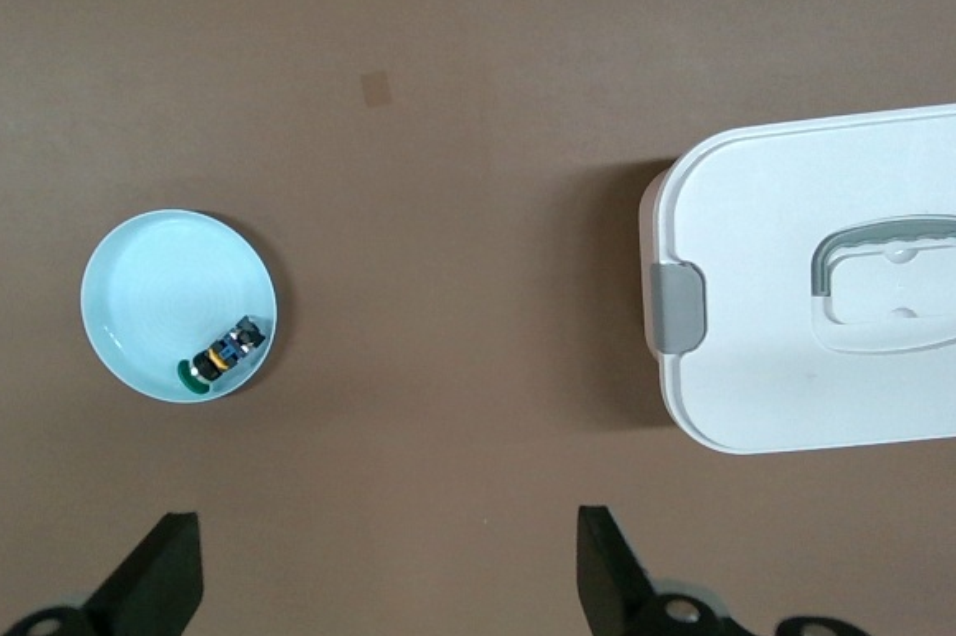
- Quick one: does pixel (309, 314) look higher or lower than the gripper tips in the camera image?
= higher
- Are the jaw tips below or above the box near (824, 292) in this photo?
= below
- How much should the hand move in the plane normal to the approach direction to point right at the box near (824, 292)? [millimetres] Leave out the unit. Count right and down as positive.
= [280, -30]
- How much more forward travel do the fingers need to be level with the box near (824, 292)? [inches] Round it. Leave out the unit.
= 11
